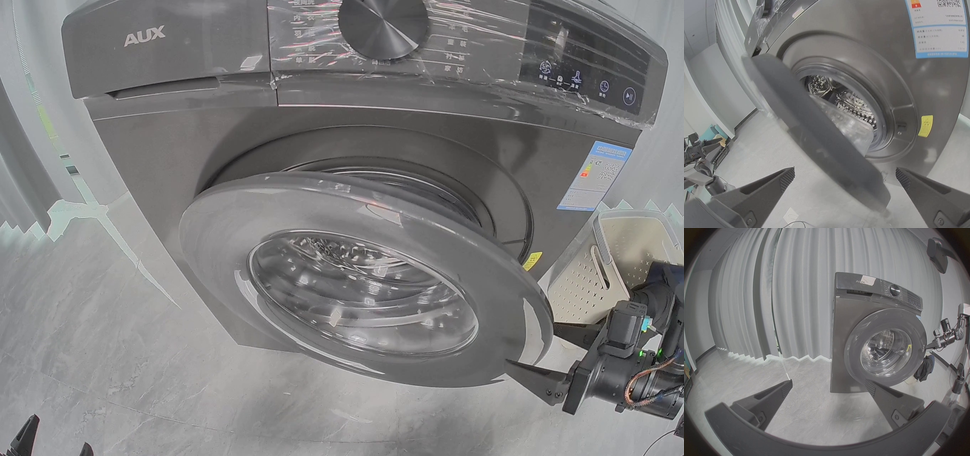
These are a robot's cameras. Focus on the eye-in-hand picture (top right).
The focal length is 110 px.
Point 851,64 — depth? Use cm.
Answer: 17.0 cm
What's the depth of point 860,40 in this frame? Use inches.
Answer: 5.0 in
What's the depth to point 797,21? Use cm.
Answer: 15.7 cm
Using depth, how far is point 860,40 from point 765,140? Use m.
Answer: 1.729 m
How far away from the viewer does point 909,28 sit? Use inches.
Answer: 3.1 in
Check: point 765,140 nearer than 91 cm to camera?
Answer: No
